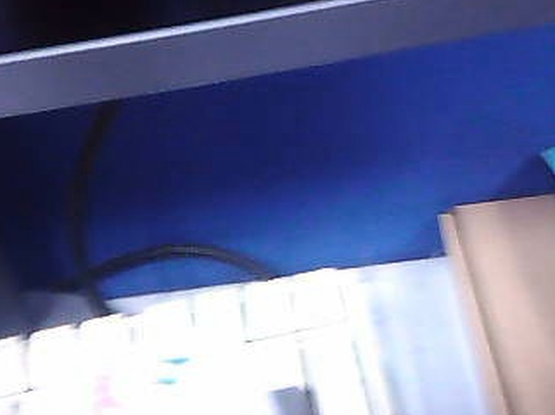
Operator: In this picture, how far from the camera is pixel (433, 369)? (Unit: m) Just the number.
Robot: 0.344
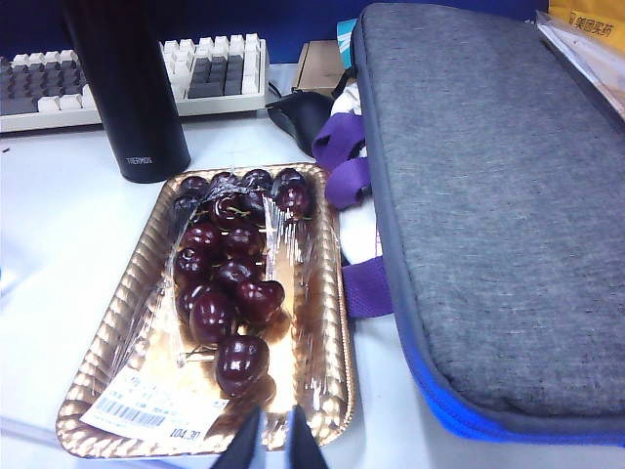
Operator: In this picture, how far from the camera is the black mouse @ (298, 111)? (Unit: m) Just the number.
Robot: 0.451
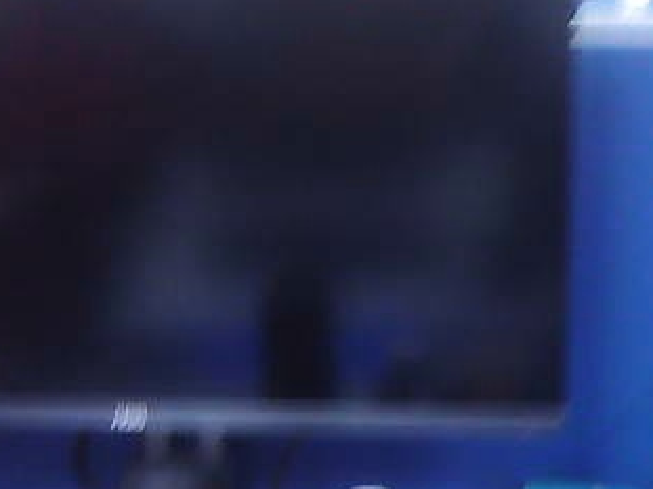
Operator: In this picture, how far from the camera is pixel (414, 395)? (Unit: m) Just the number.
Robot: 0.661
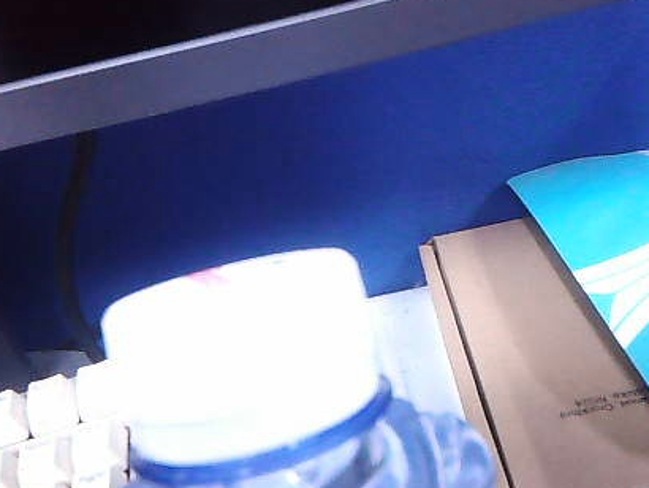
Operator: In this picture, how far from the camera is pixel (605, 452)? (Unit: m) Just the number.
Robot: 0.249
